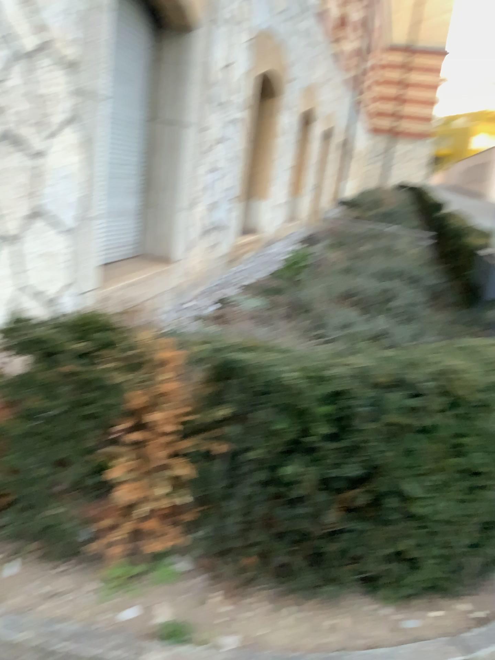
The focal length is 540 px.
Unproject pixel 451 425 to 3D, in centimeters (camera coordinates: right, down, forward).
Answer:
(62, 31, 164)

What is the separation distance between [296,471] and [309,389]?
29 cm

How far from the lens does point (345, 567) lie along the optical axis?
5.92 feet

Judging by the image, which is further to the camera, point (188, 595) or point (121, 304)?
point (121, 304)

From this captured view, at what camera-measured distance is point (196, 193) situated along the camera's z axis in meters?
4.57

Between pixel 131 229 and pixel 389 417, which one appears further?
pixel 131 229

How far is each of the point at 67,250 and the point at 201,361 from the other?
1.47 meters

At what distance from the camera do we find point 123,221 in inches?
156

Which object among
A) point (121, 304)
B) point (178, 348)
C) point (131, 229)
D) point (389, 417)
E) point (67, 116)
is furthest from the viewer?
point (131, 229)

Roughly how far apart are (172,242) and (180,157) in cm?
70

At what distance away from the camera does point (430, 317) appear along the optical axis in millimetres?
4305

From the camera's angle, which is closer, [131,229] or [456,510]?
[456,510]

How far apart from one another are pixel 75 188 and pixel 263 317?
63.6 inches

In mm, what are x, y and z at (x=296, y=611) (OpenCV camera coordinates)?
(162, 934, 1761)

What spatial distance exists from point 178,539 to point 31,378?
0.72m

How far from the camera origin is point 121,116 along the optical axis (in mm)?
3268

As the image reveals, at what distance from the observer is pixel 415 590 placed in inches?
73.7

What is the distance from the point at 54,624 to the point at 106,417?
621 mm

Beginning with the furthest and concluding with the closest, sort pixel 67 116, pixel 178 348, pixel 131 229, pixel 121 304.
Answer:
pixel 131 229
pixel 121 304
pixel 67 116
pixel 178 348

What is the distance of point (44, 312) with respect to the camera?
271cm

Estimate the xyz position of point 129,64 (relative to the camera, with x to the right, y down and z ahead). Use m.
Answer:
(-0.72, -1.57, 3.31)

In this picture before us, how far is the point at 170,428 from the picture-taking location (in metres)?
1.73

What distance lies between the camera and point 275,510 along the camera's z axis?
172cm
